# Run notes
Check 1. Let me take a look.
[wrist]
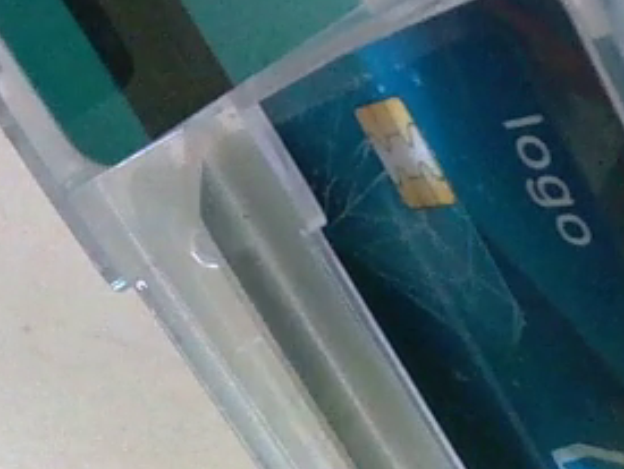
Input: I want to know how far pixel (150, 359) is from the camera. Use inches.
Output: 5.3 inches.
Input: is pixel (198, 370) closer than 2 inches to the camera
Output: Nope.
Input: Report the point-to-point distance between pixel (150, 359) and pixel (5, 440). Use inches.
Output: 1.0 inches.
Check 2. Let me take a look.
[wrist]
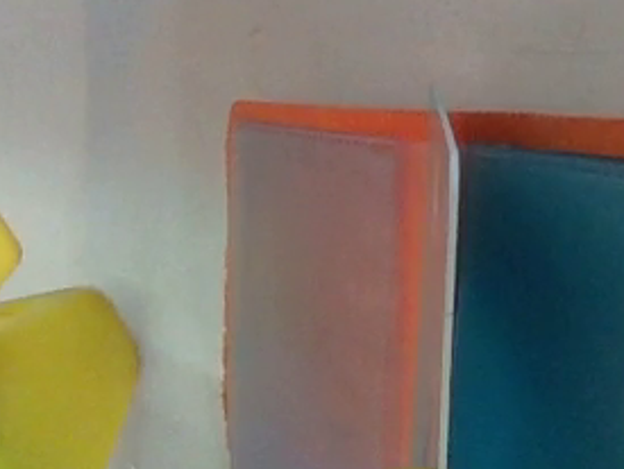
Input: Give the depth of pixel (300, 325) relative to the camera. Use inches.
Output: 6.9 inches.
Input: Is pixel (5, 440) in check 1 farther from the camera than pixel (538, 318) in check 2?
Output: Yep.
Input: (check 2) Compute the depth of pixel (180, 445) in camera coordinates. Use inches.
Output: 8.9 inches.
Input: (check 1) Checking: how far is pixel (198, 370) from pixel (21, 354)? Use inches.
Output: 1.0 inches.
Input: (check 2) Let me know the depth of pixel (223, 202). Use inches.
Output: 8.0 inches.
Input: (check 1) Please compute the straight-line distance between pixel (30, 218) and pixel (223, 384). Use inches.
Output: 1.4 inches.
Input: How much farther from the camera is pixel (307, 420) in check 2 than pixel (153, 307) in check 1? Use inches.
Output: 1.7 inches.
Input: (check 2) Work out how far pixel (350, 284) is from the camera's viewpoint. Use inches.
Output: 6.3 inches.
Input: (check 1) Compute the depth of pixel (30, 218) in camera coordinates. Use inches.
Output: 5.1 inches.
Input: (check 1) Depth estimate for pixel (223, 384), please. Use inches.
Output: 5.3 inches.
